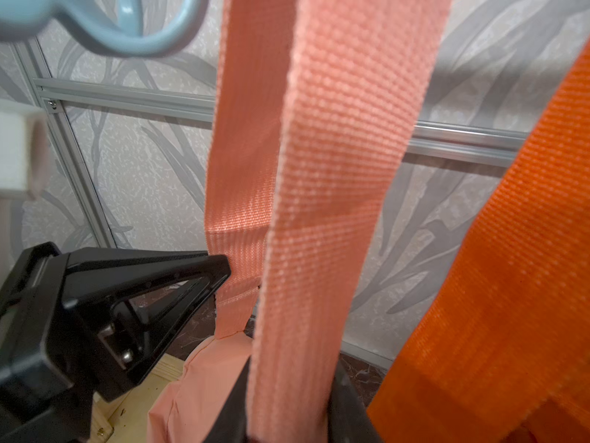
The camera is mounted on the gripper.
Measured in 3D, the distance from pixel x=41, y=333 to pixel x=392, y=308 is 45.6 centimetres.
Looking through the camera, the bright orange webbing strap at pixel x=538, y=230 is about 6.7 centimetres away.
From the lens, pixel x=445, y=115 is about 29.5 centimetres away.
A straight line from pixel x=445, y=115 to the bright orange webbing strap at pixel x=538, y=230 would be 28.0 centimetres long.
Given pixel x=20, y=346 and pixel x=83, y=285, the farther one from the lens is pixel x=83, y=285.
